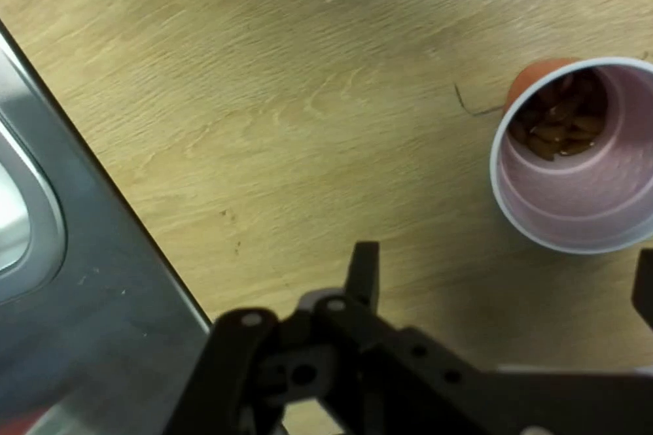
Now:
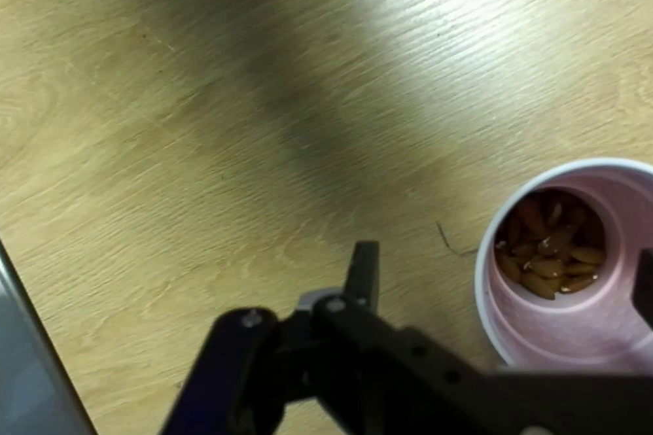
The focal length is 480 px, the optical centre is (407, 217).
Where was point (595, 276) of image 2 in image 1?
[591, 143]
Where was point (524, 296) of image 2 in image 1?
[527, 158]
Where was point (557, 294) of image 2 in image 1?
[556, 155]
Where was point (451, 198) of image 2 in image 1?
[469, 61]
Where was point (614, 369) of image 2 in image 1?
[591, 227]
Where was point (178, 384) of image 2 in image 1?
[224, 213]
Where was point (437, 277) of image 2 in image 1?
[450, 134]
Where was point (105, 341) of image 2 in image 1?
[155, 174]
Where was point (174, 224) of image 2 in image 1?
[206, 72]
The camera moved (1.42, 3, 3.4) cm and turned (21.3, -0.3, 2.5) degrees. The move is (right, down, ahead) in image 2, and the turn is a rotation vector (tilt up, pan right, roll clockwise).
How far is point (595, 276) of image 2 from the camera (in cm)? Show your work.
Same point in image 1: (591, 143)
Lens distortion: small
Without the rotation = (591, 143) rotated by (-21.3, 0.3, -2.5) degrees = (596, 315)
Shift in y = 315 - 276 = 39 px
Pixels from centre = 315 - 217 = 98 px
Depth = (focal length * move down - pixels from centre * move ahead) / shift = (480 * 3 - 98 * 3.4) / 39 = (1440 - 333.2) / 39 = 1106.8 / 39 = 28.4 cm
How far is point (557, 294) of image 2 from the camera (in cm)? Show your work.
Same point in image 1: (556, 155)
Lens distortion: small
Without the rotation = (556, 155) rotated by (-21.3, 0.3, -2.5) degrees = (563, 329)
Shift in y = 329 - 294 = 35 px
Pixels from centre = 329 - 217 = 112 px
Depth = (focal length * move down - pixels from centre * move ahead) / shift = (480 * 3 - 112 * 3.4) / 35 = (1440 - 380.8) / 35 = 1059.2 / 35 = 30.3 cm
